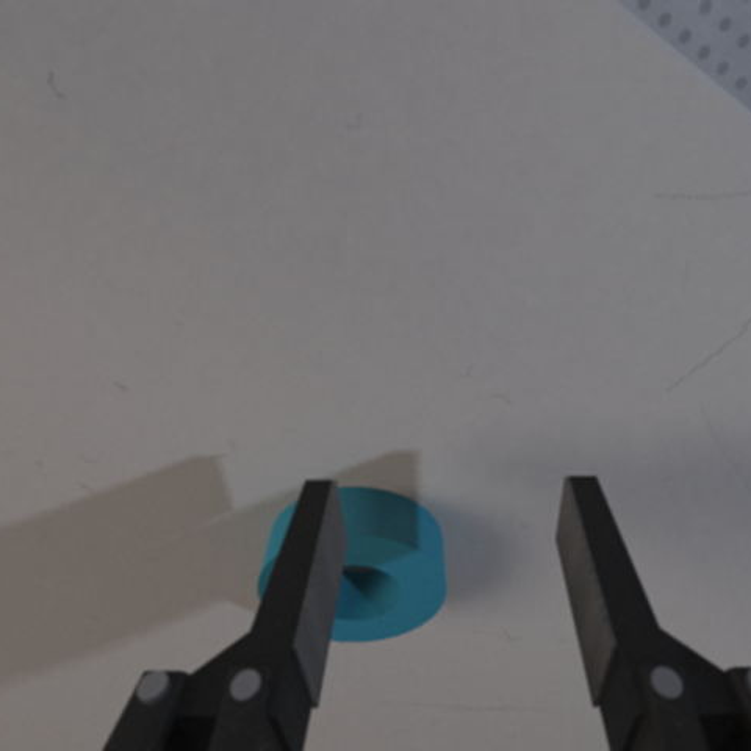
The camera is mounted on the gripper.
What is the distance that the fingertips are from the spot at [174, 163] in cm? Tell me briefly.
10.0 cm.
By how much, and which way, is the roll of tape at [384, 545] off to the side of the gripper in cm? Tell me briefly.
1.9 cm to the left, roughly.
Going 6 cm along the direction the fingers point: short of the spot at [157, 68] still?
no
